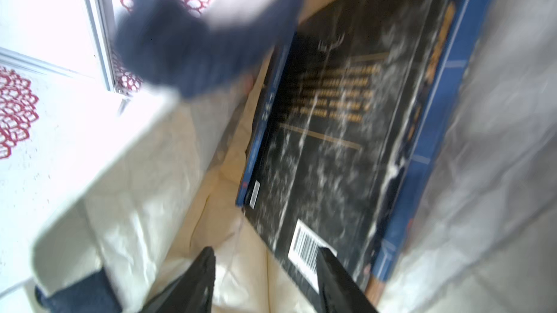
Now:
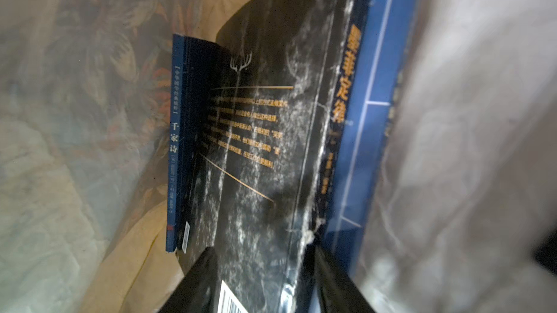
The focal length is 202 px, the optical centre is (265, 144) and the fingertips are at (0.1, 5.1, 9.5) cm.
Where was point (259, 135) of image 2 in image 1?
[348, 97]
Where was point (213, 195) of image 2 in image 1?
[292, 153]
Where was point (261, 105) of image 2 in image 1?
[352, 74]
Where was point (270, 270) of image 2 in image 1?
[351, 203]
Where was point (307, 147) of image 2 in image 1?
[399, 100]
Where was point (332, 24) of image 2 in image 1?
[430, 3]
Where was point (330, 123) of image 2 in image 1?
[422, 80]
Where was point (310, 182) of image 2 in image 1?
[399, 127]
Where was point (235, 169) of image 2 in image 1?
[319, 127]
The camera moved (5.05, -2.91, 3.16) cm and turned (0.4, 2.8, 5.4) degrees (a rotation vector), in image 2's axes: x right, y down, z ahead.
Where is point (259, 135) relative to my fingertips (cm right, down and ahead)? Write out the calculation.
Match in image 1: (348, 97)
Lens distortion: small
Without the rotation = (348, 97) rotated by (-0.4, -2.8, -5.4) degrees = (332, 92)
Shift in x = 332 - 259 = 73 px
Pixels from centre = 332 - 265 = 67 px
Depth = (focal length * move right - pixels from centre * move ahead) / shift = (202 * 5.05 - 67 * 3.16) / 73 = (1020.1 - 211.72) / 73 = 808.38 / 73 = 11.1 cm
Right of the camera = (x - centre x) * depth / focal length = (259 - 265) * 11.1 / 202 = -0.3 cm
Down from the camera = (y - centre y) * depth / focal length = (135 - 144) * 11.1 / 202 = -0.5 cm
From the fingertips = (right, down, depth) - fingertips = (-0.3, -0.5, 11.1) - (0.1, 5.1, 9.5) = (-0.4, -5.6, 1.6) cm
If I closed now, would that point be between the fingertips? no
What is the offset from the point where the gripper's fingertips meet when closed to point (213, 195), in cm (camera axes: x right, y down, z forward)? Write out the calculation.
Match in image 1: (292, 153)
Lens distortion: small
Without the rotation = (292, 153) rotated by (-0.4, -2.8, -5.4) degrees = (283, 152)
Shift in x = 283 - 213 = 70 px
Pixels from centre = 283 - 265 = 18 px
Depth = (focal length * move right - pixels from centre * move ahead) / shift = (202 * 5.05 - 18 * 3.16) / 70 = (1020.1 - 56.88) / 70 = 963.22 / 70 = 13.8 cm
Right of the camera ~ -3.6 cm
Down from the camera ~ 3.2 cm
From the fingertips = (right, down, depth) - fingertips = (-3.6, 3.2, 13.8) - (0.1, 5.1, 9.5) = (-3.7, -1.9, 4.3) cm
If I closed now, would that point be between the fingertips? no
